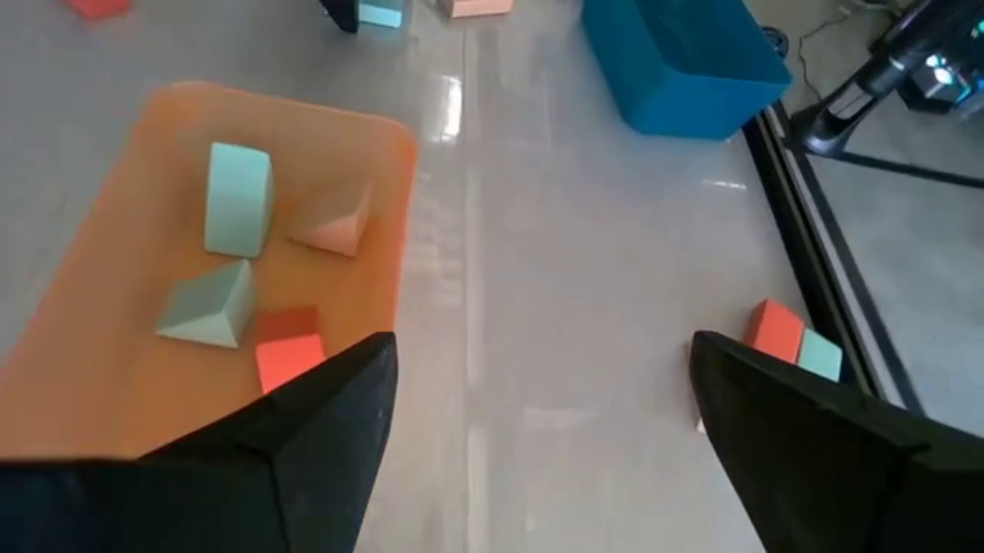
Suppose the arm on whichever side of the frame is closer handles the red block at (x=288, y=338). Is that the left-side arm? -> yes
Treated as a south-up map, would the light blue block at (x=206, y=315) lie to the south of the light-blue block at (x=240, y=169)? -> no
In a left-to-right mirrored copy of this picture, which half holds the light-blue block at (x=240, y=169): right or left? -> right
